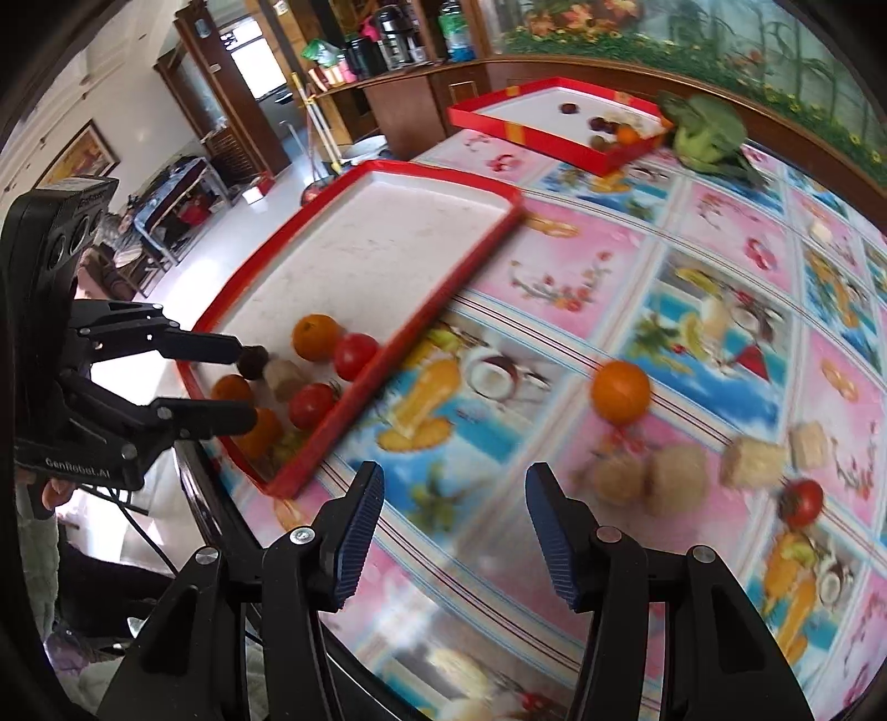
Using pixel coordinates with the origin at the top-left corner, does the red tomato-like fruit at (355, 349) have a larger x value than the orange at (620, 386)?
no
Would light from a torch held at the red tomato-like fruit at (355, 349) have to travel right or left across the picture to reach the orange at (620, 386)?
right
